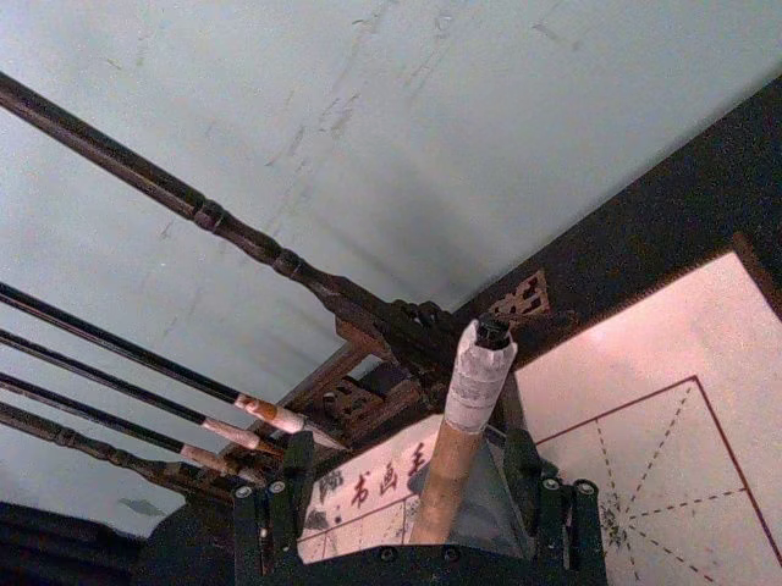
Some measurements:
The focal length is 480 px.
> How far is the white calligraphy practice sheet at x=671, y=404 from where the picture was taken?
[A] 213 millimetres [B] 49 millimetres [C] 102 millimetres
A
